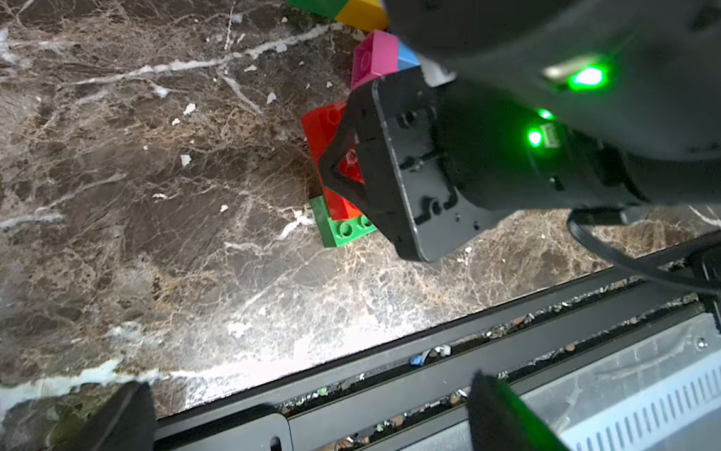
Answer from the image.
nearest to cam (pixel (260, 149)|pixel (554, 405)) - pixel (260, 149)
range to pixel (379, 331) - 30.0 centimetres
measured depth of pixel (513, 423) - 8.8 centimetres
depth of pixel (288, 52) - 28.1 centimetres
Distance (pixel (379, 331), pixel (378, 41)) - 18.3 centimetres
